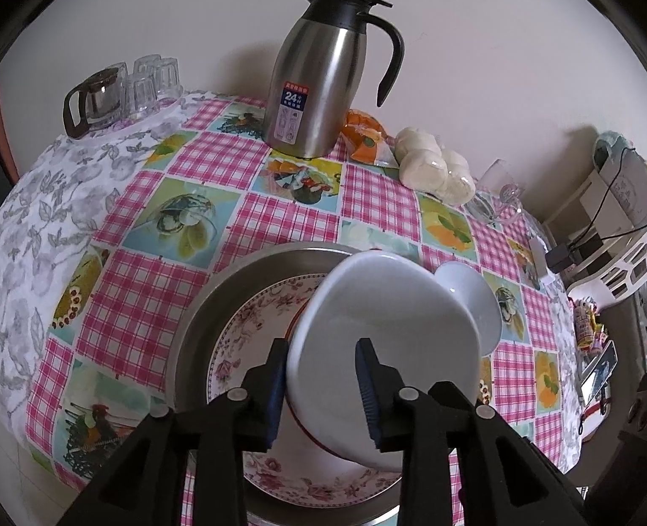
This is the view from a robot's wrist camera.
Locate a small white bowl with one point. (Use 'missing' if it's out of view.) x=478, y=302
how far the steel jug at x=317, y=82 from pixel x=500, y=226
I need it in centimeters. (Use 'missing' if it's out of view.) 46.6
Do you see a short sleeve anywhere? no
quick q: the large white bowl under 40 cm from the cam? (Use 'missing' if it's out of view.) yes
